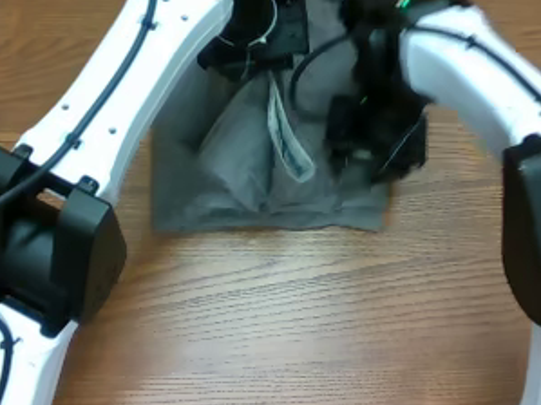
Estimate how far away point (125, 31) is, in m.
0.532
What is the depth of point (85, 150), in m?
0.499
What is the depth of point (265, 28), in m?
0.701
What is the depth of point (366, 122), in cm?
79.4
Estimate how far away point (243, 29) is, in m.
0.690
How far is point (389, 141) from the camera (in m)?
0.801
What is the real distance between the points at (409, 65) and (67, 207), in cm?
31.7
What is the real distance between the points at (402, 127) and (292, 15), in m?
0.155
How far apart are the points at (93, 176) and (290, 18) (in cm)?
30.4
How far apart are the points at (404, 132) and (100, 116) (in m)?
0.378
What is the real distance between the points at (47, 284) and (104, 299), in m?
0.054
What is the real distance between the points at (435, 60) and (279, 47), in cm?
15.0
